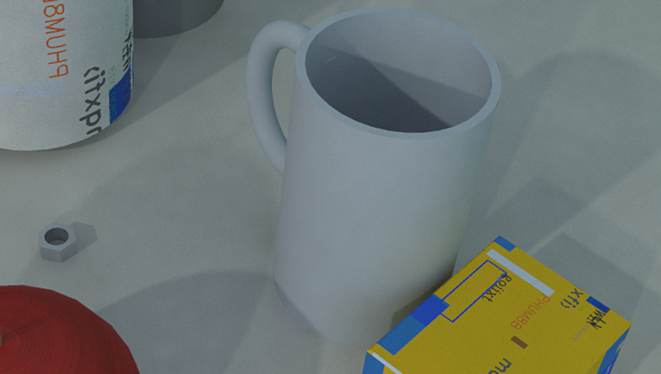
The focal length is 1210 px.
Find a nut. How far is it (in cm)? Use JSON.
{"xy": [56, 234], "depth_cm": 44.5}
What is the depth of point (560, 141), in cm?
51.7
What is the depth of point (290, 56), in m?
0.54
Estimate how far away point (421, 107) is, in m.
0.43
